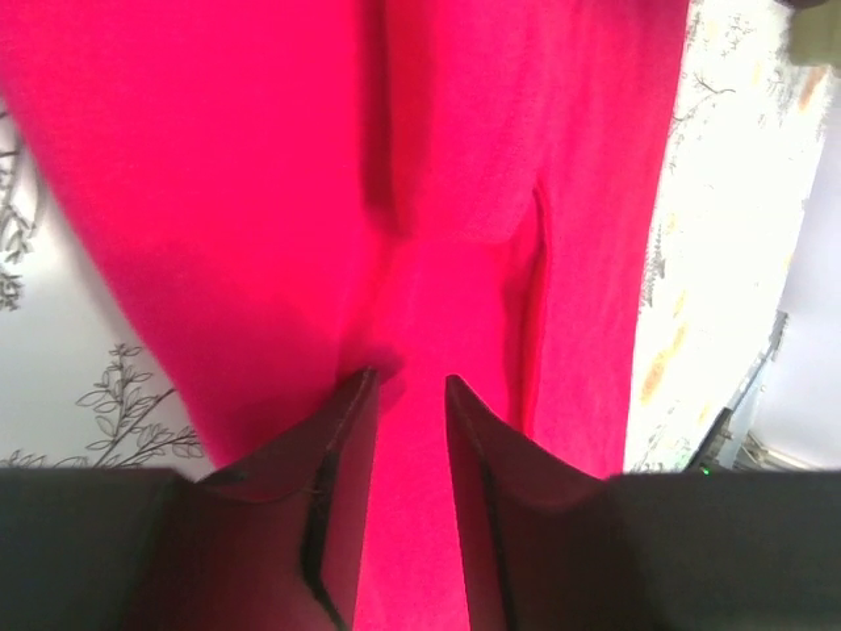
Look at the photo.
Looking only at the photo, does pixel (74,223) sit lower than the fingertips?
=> No.
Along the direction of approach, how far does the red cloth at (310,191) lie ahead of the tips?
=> Approx. 10mm.
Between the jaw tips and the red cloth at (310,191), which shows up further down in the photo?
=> The jaw tips.
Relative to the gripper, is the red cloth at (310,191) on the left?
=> yes
